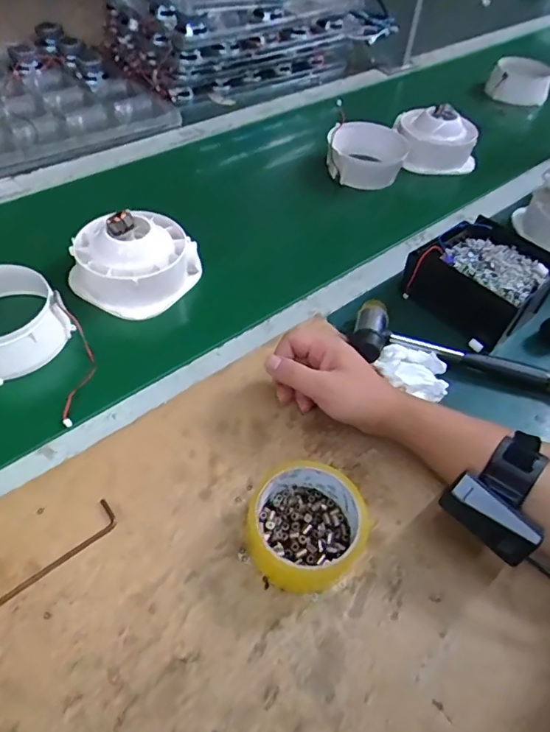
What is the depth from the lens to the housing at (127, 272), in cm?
57.7
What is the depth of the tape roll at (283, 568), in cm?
39.0
